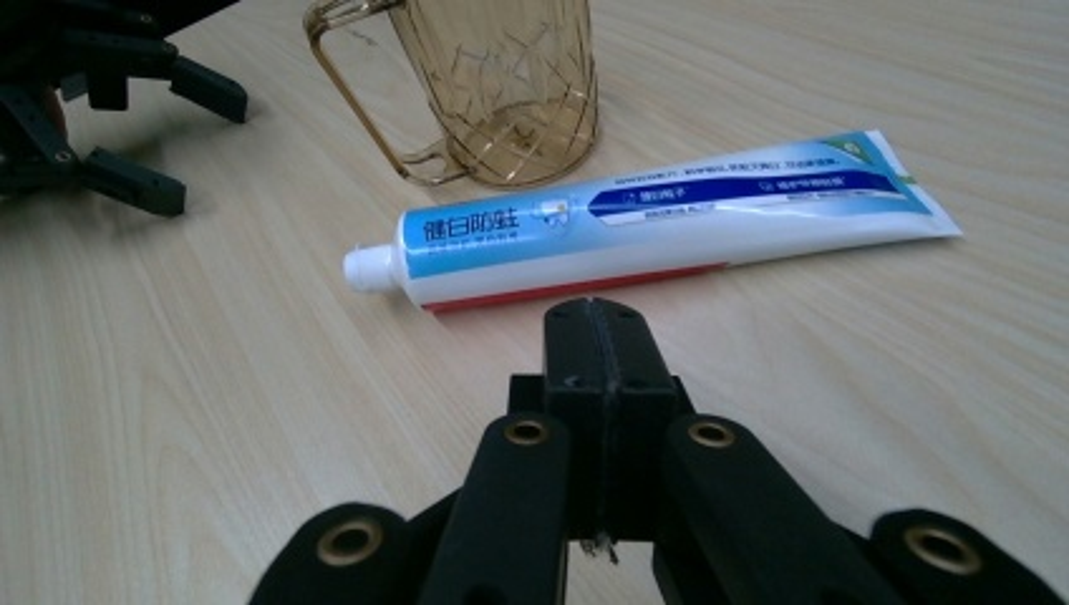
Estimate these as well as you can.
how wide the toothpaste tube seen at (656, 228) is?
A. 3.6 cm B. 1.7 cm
A. 3.6 cm

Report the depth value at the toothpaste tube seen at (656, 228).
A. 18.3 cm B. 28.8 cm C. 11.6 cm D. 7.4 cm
A. 18.3 cm

